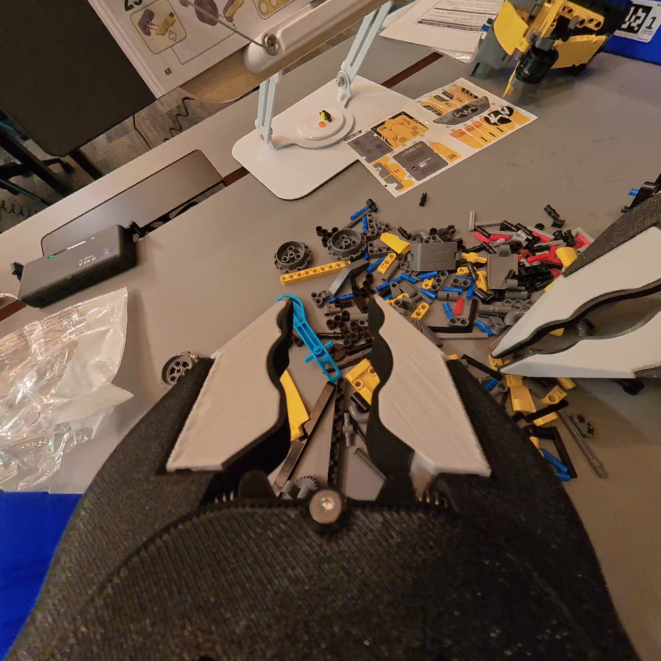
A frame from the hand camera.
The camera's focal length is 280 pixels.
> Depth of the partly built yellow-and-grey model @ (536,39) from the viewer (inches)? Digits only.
11.1
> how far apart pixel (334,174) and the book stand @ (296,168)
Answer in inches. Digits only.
2.1
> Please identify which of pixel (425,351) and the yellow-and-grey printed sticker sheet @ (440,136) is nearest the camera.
pixel (425,351)
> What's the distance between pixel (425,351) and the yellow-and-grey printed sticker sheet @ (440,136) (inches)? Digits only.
13.7
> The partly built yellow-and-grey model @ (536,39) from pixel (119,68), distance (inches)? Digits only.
15.0
